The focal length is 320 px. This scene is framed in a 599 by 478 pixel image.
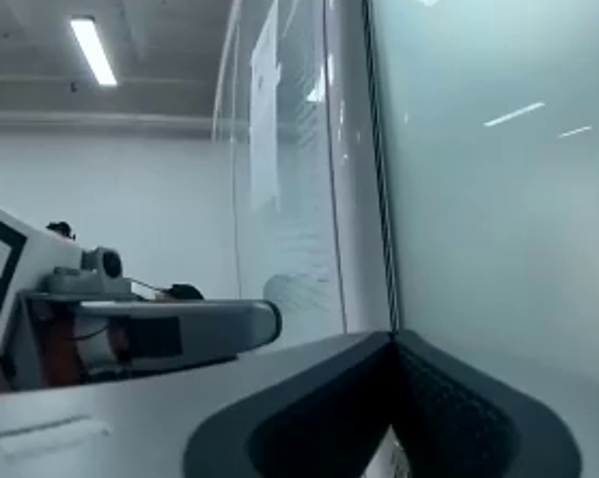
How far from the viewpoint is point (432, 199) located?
26.4cm

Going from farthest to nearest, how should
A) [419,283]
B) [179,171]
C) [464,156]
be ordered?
[179,171]
[419,283]
[464,156]

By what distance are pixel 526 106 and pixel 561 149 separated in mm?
39

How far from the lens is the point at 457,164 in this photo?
8.98 inches

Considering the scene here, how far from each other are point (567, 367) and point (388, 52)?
327 millimetres

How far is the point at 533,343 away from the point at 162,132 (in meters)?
4.507

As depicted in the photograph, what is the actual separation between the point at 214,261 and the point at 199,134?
1592 mm

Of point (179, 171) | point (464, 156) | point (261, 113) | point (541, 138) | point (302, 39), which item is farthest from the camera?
point (179, 171)

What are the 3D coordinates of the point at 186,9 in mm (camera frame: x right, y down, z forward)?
(-1229, -2127, 2721)

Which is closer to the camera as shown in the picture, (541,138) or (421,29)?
(541,138)

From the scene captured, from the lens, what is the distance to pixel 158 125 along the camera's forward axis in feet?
12.860

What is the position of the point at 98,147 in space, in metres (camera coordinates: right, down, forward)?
(-2.578, -1.026, 3.898)

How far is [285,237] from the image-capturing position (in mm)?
563

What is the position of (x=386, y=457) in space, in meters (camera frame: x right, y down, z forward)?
(0.081, 0.243, 0.326)

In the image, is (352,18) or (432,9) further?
(352,18)

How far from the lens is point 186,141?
4066 mm

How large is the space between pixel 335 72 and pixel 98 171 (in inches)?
175.47

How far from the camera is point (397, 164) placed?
1.002ft

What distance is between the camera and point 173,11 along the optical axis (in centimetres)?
273.6

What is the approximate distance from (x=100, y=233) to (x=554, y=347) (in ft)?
15.068

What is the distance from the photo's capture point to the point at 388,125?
31.3 cm

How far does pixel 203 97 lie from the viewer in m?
3.962

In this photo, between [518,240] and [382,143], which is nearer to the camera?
[518,240]
